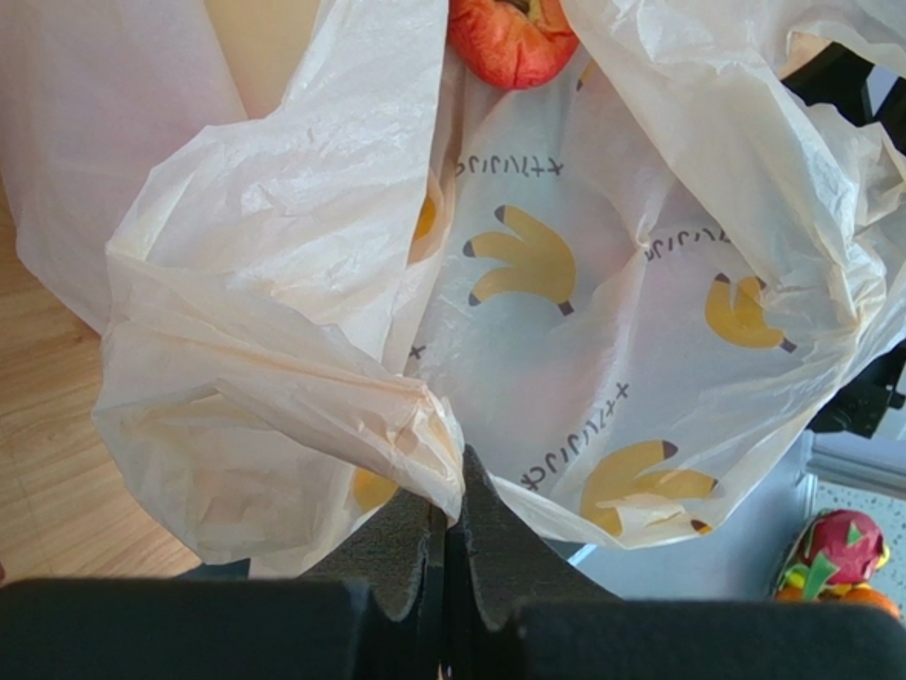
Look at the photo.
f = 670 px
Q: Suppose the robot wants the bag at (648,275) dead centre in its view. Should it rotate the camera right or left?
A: right
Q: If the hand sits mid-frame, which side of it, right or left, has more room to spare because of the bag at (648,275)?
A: left
